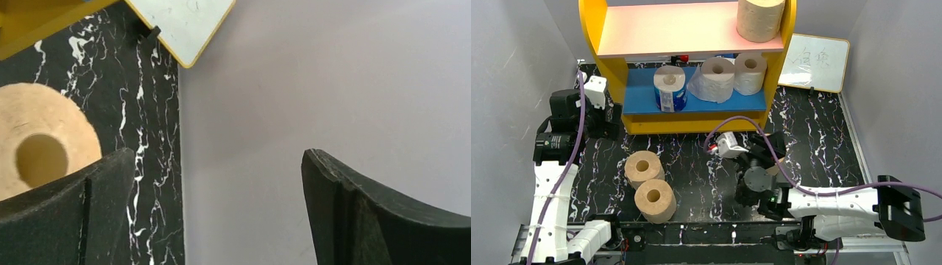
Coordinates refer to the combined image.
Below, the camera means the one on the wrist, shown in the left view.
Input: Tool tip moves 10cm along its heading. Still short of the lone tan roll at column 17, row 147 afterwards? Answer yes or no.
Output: no
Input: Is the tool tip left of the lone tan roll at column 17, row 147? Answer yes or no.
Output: no
